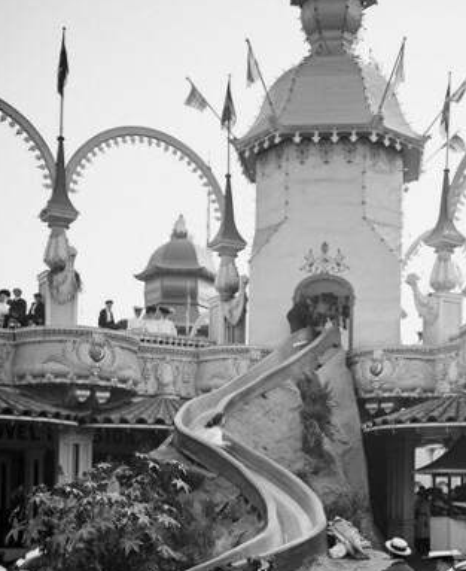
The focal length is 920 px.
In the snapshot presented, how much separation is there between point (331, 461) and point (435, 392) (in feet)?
12.4

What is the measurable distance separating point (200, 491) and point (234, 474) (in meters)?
0.77

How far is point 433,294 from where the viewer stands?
95.6ft

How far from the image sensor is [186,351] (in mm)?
27105

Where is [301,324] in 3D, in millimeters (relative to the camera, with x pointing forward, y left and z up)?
(30472, -2276, -1292)

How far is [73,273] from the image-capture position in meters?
25.8

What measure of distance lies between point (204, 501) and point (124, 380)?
22.6 feet

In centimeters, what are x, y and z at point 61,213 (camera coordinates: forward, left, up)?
(2588, 469, 194)

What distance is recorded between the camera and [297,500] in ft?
59.8

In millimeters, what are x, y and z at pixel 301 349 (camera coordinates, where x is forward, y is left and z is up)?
(26319, -1968, -1843)

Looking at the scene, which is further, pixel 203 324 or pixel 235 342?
pixel 203 324

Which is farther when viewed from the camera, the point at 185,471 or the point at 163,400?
the point at 163,400

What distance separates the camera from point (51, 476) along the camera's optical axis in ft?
86.7

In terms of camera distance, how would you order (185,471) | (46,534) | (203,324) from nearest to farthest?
1. (46,534)
2. (185,471)
3. (203,324)

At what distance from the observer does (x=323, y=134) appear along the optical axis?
31.1 meters

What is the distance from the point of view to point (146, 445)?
2833 cm

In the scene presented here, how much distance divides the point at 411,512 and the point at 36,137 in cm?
1577

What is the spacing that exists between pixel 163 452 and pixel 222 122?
13.9 metres

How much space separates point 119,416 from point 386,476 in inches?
356

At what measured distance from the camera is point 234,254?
102ft

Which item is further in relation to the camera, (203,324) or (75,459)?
(203,324)

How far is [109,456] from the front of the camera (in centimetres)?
2708

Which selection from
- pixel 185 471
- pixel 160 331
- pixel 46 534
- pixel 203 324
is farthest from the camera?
pixel 203 324
